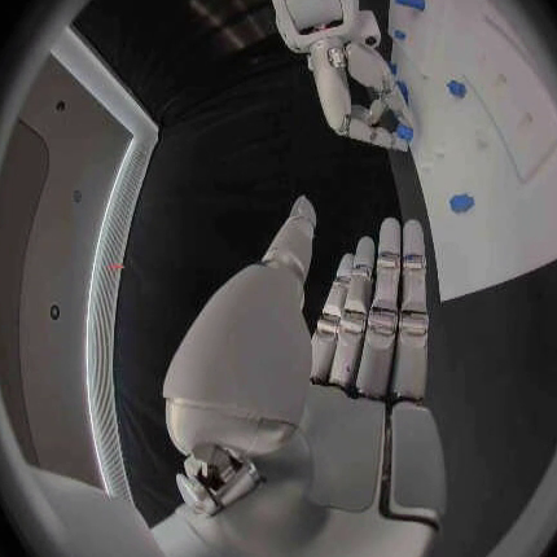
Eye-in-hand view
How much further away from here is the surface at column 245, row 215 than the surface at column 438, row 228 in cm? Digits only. 63.1
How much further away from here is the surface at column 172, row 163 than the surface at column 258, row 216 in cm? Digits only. 35.8
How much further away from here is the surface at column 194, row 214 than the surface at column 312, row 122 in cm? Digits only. 13.1
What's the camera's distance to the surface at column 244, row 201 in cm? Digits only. 83.5
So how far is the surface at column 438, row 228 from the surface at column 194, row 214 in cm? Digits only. 105.7
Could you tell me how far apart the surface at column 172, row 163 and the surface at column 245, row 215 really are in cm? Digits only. 89.5
